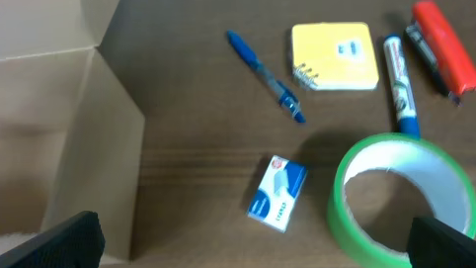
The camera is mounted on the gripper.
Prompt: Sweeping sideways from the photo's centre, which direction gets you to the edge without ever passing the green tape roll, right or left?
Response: Left.

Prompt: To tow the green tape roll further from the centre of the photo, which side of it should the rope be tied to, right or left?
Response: Right.

